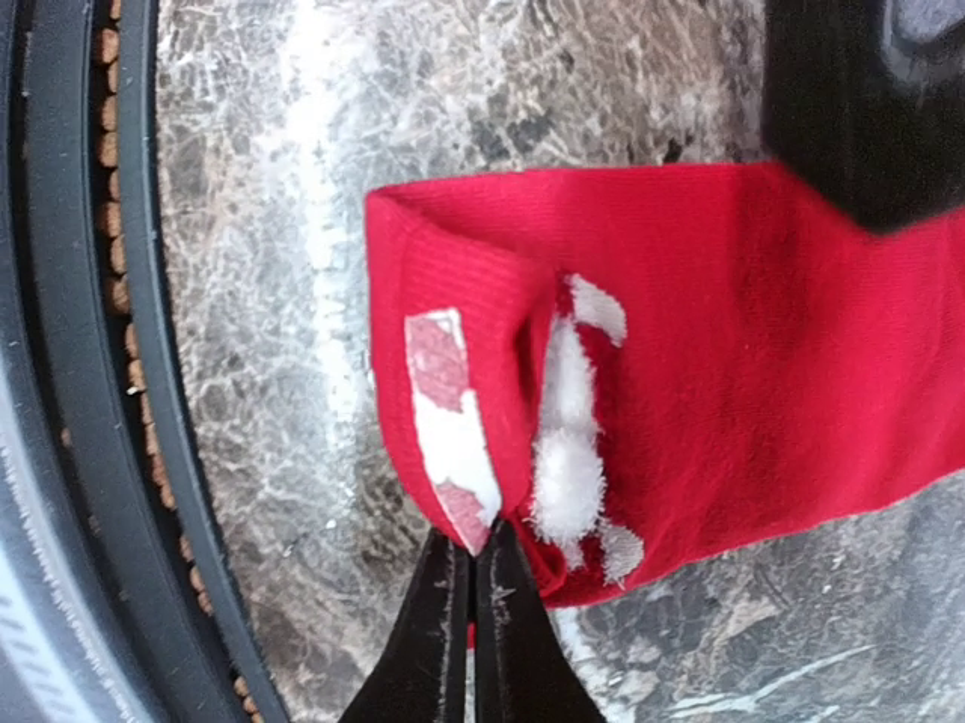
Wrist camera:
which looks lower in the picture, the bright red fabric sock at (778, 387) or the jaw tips the jaw tips
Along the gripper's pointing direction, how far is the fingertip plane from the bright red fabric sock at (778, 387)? about 2.0cm
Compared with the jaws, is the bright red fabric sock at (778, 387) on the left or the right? right
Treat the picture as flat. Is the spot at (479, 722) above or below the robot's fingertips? below
